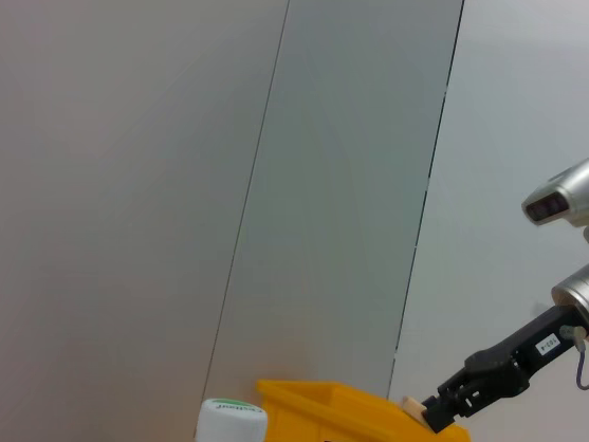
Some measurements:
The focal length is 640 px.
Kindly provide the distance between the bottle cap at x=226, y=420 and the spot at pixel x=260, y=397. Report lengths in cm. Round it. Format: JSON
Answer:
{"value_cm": 47}
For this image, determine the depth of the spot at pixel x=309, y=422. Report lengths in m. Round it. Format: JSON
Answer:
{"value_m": 0.65}
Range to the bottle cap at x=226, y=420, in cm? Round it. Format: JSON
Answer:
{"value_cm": 29}
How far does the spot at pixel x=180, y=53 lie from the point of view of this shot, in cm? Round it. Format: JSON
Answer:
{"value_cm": 60}
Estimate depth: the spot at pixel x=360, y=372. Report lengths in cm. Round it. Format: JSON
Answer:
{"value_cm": 92}
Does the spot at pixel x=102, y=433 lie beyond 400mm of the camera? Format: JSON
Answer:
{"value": true}
